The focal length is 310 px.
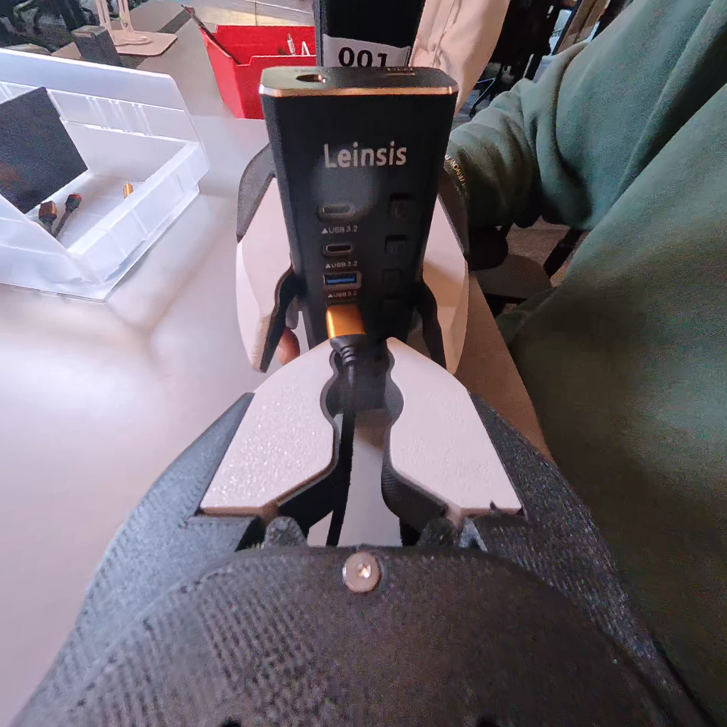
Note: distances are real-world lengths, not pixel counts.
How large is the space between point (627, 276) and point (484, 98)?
12.177 feet

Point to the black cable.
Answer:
[346,413]

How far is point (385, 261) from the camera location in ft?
0.371

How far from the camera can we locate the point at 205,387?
0.736 ft

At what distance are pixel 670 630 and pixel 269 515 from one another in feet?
0.743

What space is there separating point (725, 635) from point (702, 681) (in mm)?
30

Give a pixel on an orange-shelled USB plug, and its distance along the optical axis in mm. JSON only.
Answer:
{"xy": [345, 320], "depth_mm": 122}

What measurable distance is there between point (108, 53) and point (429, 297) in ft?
3.243

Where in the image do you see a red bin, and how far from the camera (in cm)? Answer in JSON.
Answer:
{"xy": [244, 67], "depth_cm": 46.8}

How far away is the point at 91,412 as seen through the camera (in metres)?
0.206

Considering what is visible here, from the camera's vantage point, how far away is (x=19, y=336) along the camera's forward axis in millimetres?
235

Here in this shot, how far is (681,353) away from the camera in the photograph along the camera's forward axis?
0.169 metres

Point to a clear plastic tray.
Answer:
[130,244]

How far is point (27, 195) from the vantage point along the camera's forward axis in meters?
0.308

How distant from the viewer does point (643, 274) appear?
195mm

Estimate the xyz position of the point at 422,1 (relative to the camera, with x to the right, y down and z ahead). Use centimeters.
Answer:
(2.3, -14.3, 12.1)

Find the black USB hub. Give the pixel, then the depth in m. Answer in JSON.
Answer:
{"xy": [360, 220], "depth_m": 0.099}

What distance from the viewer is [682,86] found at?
19.5cm

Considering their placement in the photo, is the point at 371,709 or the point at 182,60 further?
the point at 182,60

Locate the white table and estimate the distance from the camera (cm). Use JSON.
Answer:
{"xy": [98, 393], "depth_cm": 21.4}

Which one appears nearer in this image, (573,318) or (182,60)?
(573,318)

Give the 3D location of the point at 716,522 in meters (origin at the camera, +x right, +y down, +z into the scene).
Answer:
(0.168, 0.076, 0.145)

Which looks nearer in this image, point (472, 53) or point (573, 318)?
point (573, 318)
